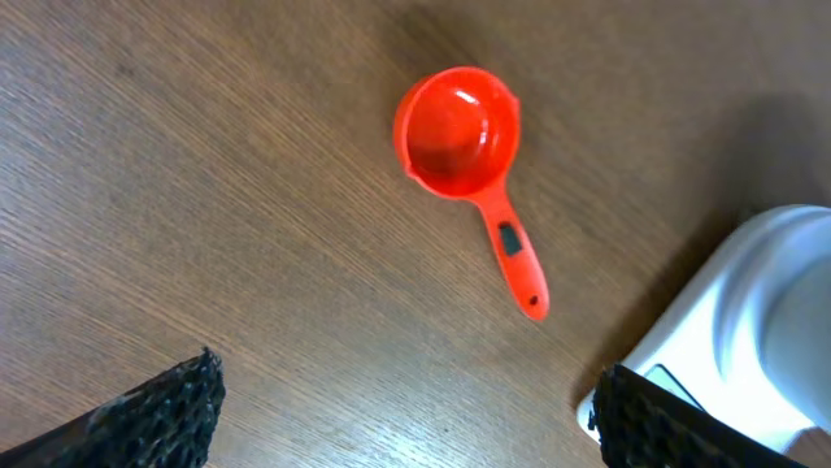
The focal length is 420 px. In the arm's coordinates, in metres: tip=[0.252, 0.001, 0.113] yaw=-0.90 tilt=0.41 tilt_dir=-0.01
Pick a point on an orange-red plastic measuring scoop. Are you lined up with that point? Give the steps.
Orange-red plastic measuring scoop: at (457, 116)
Where the gripper would land: (348, 266)
Gap right in the picture ≈ 0.054 m
Gap up in the picture ≈ 0.076 m
Picture right, in the arm's axes = (cos(yaw), sin(yaw)) = (cos(-0.90), sin(-0.90)) = (0.622, -0.783)
Picture up, in the arm's axes = (-sin(yaw), cos(yaw)) = (0.783, 0.622)
Move = gap right × picture right + gap up × picture up = 0.054 × (0.622, -0.783) + 0.076 × (0.783, 0.622) = (0.093, 0.005) m
New position = tip + move = (0.252, 0.001) + (0.093, 0.005) = (0.345, 0.006) m
Length of the move = √(0.093² + 0.005²) = 0.093 m
Lined up (within 0.02 m)? 0.093 ≥ 0.02, so no
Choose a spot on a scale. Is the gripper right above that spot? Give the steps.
Scale: at (734, 349)
Where the gripper would land: (348, 266)
Gap right in the picture ≈ 0.225 m
Gap up in the picture ≈ -0.054 m
Picture right, in the arm's axes = (cos(yaw), sin(yaw)) = (cos(-0.90), sin(-0.90)) = (0.622, -0.783)
Picture up, in the arm's axes = (-sin(yaw), cos(yaw)) = (0.783, 0.622)
Move = gap right × picture right + gap up × picture up = 0.225 × (0.622, -0.783) + (-0.054) × (0.783, 0.622) = (0.098, -0.210) m
New position = tip + move = (0.252, 0.001) + (0.098, -0.210) = (0.350, -0.209) m
Length of the move = √(0.098² + (-0.210)²) = 0.232 m
Lined up (within 0.02 m)? 0.232 ≥ 0.02, so no
